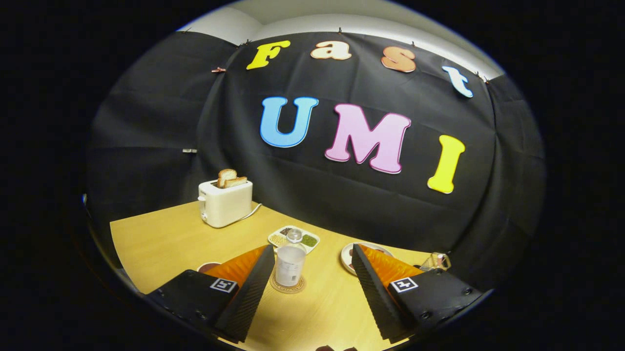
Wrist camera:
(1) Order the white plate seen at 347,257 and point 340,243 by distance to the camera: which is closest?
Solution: the white plate seen at 347,257
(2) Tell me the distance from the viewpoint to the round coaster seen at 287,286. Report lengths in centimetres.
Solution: 28.7 cm
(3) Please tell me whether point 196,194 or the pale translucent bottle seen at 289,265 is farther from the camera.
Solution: point 196,194
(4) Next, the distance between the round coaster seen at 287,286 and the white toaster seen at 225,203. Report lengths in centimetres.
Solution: 38.0 cm
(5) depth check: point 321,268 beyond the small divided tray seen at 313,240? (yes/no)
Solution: no
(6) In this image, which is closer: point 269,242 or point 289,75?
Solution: point 269,242
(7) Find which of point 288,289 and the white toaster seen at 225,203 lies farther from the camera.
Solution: the white toaster seen at 225,203
